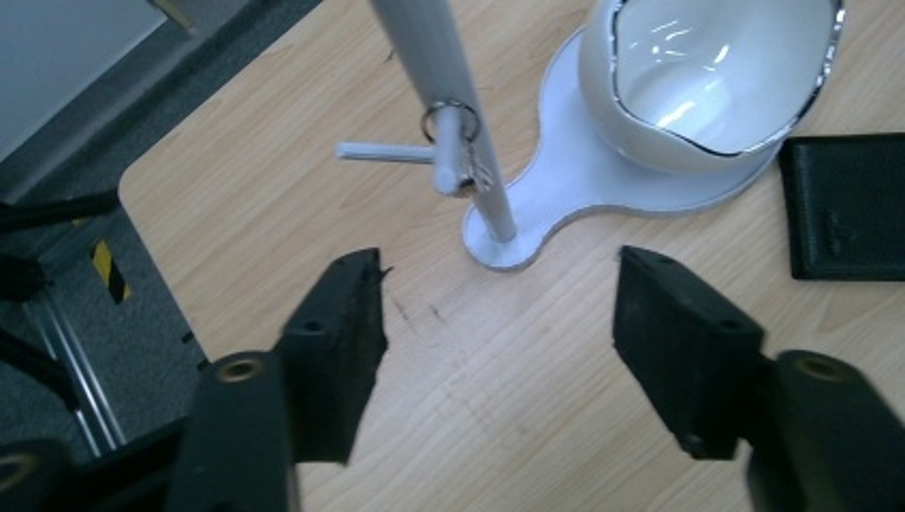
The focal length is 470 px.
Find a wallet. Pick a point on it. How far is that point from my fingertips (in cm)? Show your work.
Where the fingertips would meet: pixel (492, 286), depth ≈ 11.4 cm
Wallet: pixel (844, 171), depth ≈ 28.9 cm
Forward = object depth - fingertip depth = 28.9 - 11.4 = 17.5 cm
Right of the fingertips ≈ 23.6 cm
Down from the fingertips ≈ -6.1 cm
Straight-line distance = sqrt(forward^2 + right^2 + down^2) = sqrt(17.5^2 + 23.6^2 + (-6.1)^2) = 30.0 cm
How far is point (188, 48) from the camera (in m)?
1.256
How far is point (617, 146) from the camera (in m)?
0.282
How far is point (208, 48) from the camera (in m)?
1.255
